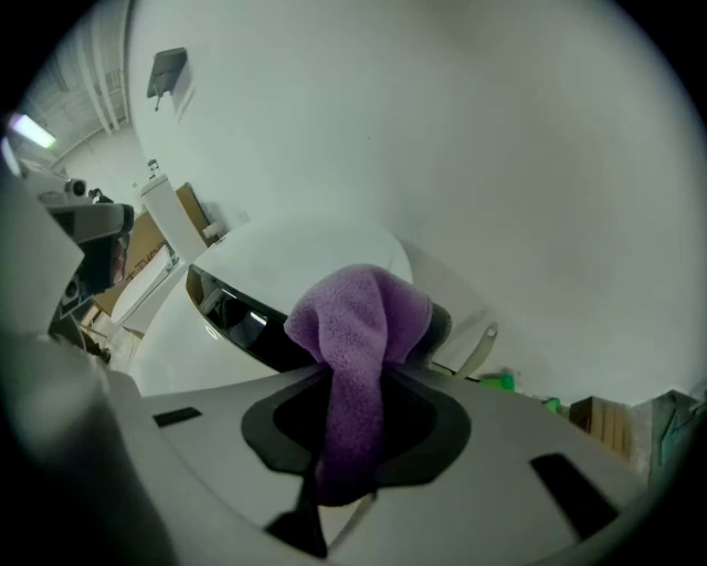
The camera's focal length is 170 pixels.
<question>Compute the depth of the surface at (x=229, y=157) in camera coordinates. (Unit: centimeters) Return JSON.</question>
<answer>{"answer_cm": 32.7}</answer>
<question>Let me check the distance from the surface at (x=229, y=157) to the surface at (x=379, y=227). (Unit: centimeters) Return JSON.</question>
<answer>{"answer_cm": 45.8}</answer>
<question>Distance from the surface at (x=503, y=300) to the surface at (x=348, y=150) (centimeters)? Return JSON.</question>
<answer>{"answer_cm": 33.8}</answer>
